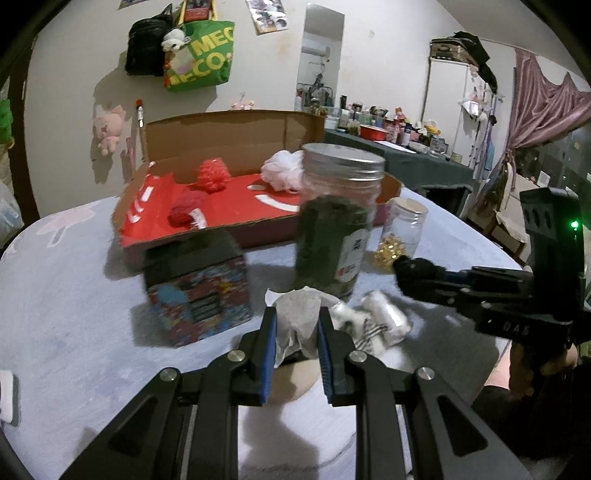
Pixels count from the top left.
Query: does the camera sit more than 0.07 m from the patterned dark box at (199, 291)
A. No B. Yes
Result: B.
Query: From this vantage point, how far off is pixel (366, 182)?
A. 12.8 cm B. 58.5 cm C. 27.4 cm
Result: A.
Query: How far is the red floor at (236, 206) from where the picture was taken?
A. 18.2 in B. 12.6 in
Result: B.
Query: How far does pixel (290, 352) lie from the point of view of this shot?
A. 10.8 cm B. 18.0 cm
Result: A.
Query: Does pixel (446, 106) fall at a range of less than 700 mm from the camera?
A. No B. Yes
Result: A.
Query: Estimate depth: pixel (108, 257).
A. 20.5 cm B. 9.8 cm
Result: A.
